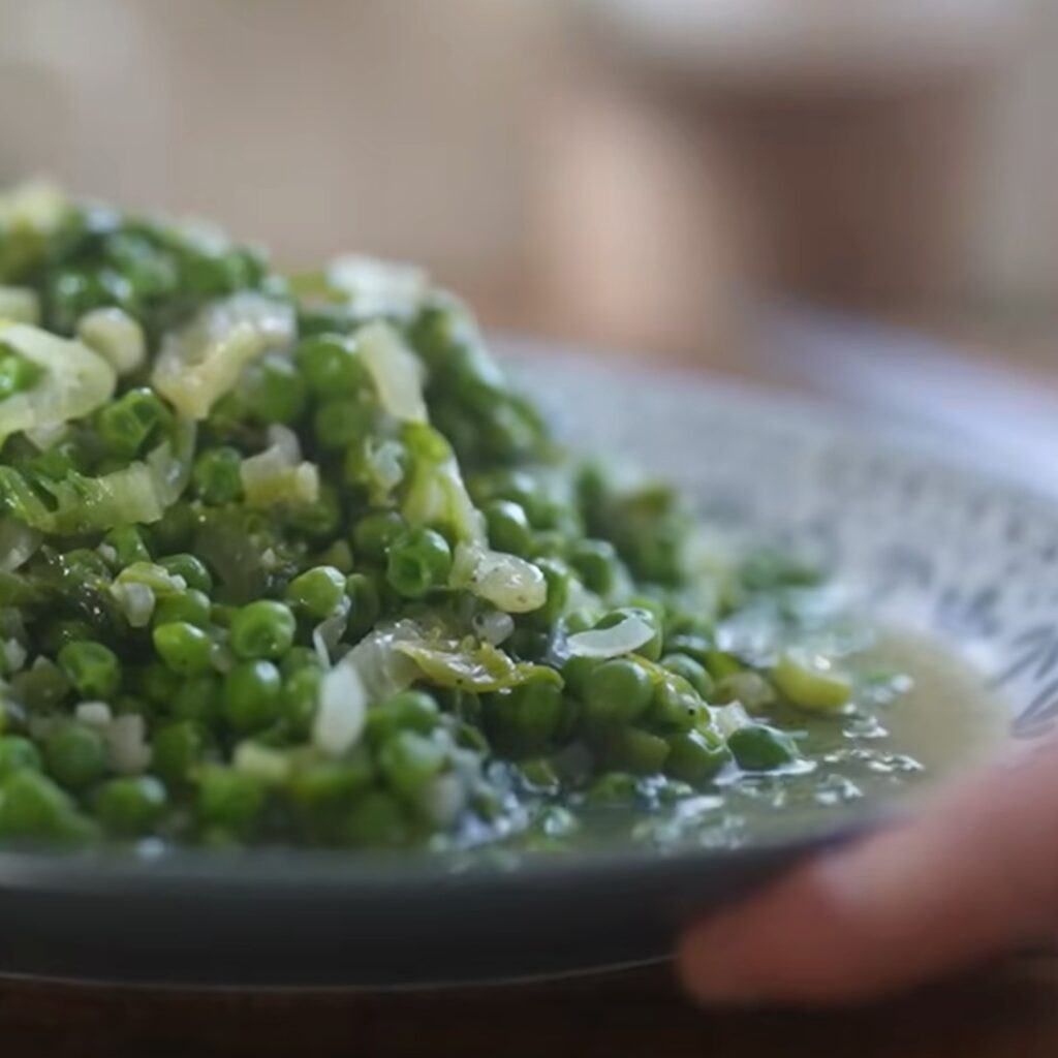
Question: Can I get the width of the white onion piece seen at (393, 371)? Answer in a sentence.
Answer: The white onion piece seen at (393, 371) has a width of 0.7 cm.

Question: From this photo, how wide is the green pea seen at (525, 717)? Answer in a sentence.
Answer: For the green pea seen at (525, 717), the width is 0.8 cm.

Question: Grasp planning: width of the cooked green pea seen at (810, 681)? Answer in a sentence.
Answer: From the image, the width of the cooked green pea seen at (810, 681) is estimated at 0.7 cm.

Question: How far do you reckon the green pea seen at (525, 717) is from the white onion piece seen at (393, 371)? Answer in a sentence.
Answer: The direct distance between the green pea seen at (525, 717) and the white onion piece seen at (393, 371) works out to 5.9 cm.

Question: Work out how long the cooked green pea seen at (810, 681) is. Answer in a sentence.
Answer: The longest measurement of the cooked green pea seen at (810, 681) is around 1.1 cm.

